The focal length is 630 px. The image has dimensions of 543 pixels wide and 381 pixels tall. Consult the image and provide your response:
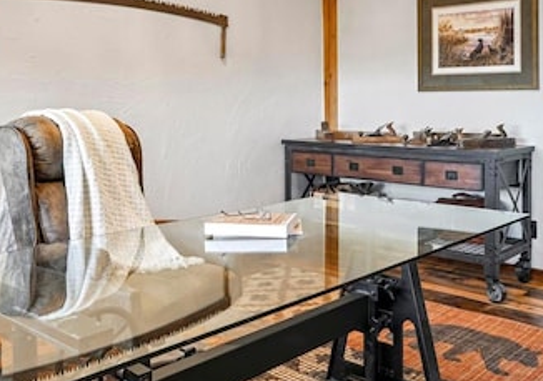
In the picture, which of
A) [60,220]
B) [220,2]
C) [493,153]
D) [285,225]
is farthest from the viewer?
[220,2]

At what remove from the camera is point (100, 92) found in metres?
3.76

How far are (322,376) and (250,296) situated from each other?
130 cm

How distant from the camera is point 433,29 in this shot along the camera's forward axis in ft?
14.2

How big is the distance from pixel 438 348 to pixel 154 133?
7.11ft

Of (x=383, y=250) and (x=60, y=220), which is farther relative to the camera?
(x=60, y=220)

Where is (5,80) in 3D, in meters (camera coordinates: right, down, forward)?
(-1.34, -0.57, 3.38)

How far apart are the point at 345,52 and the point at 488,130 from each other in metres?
1.45

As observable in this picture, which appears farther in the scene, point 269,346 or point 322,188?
point 322,188

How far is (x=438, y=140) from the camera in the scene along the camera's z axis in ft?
12.8

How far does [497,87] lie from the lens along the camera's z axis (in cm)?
404

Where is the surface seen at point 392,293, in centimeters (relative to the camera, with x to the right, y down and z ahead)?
(45, 38, 230)

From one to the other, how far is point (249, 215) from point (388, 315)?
2.08ft

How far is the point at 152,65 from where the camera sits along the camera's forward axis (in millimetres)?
3972

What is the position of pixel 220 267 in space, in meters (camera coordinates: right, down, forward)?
(-0.13, 0.21, 1.81)

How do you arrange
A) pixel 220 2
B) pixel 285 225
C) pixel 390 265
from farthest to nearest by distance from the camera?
1. pixel 220 2
2. pixel 285 225
3. pixel 390 265

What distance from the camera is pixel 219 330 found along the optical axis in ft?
4.35

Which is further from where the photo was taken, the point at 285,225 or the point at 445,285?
the point at 445,285

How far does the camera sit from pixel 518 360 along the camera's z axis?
272cm

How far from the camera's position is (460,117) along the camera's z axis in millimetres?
4269

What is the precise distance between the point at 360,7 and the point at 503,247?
2234 mm

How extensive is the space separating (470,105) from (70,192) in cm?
278

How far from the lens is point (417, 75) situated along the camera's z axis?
450 cm
